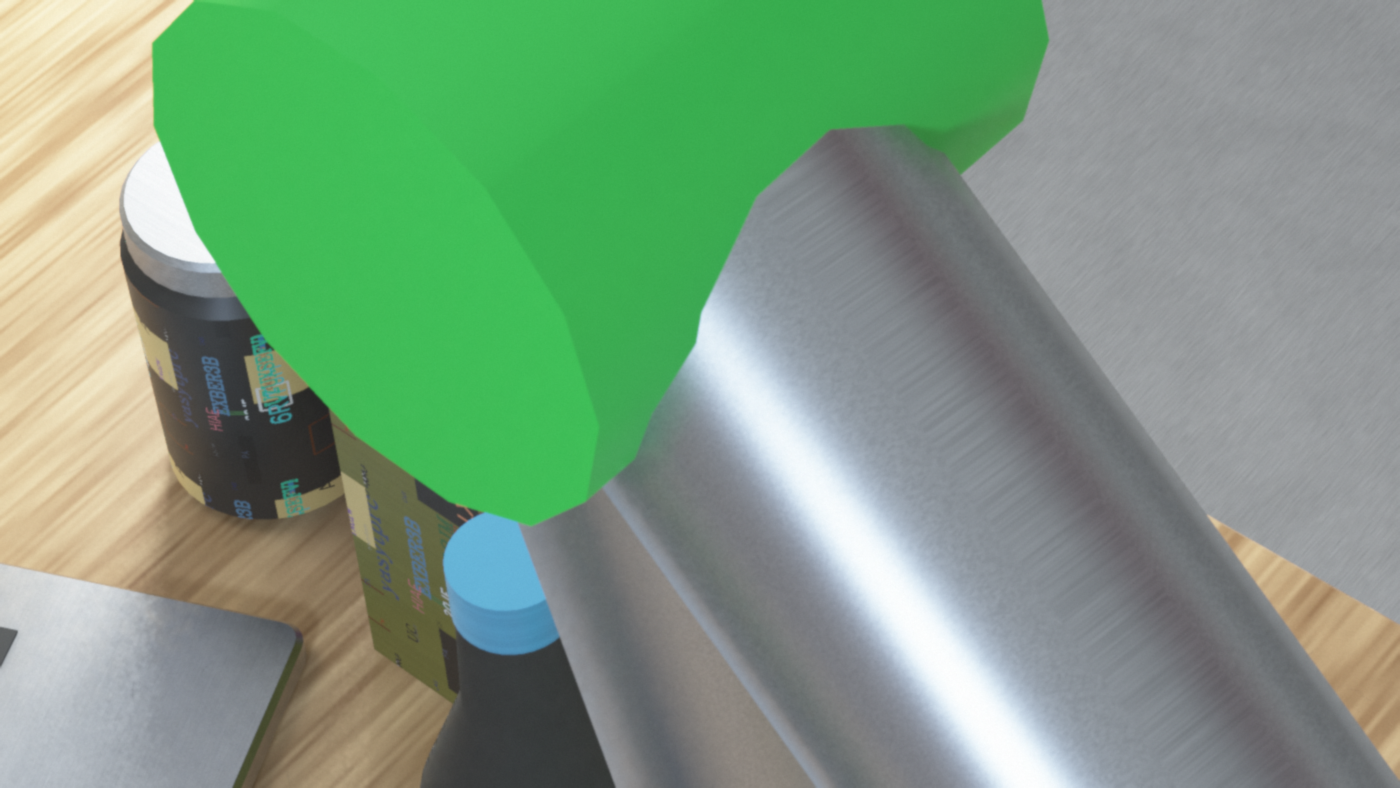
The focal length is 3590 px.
What is the distance between the camera and the spot at (x=381, y=626), in centimetres?
Answer: 108.7
From where this photo was taken, how far away is the spot at (x=427, y=177), in centimetres?
Answer: 52.1
For this image, determine the depth of the spot at (x=1147, y=148). (Unit: centimetres)
Answer: 230.3
What's the range from the camera to the spot at (x=551, y=626), in centimetres?
Answer: 83.1
Compute the depth of the spot at (x=209, y=688) in camera coordinates. (Unit: centimetres)
Answer: 108.1
For the log: distance between the spot at (x=1147, y=148) and the spot at (x=427, y=177), in centimetres?
Answer: 181.6
Find the depth of the spot at (x=454, y=524). (Unit: centimetres)
Answer: 100.6
what is distance of the spot at (x=102, y=644) to the camera
(Unit: centimetres)
Answer: 109.3
